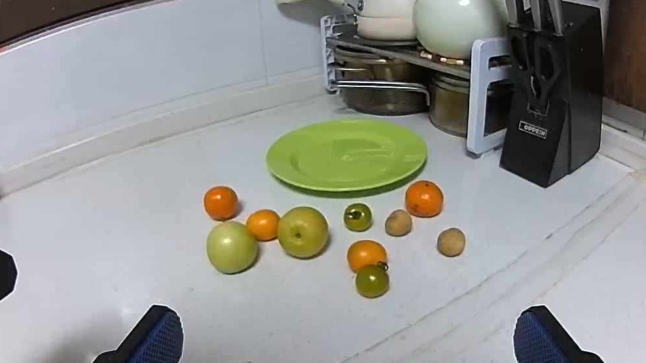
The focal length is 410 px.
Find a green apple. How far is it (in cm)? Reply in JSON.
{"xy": [301, 229], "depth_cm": 37.2}
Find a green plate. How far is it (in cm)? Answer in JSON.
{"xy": [344, 155], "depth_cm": 57.8}
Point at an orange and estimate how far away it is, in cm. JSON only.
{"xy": [425, 199], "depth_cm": 42.7}
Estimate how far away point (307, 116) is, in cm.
73.6
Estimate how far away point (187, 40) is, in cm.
65.8
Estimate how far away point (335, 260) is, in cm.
38.8
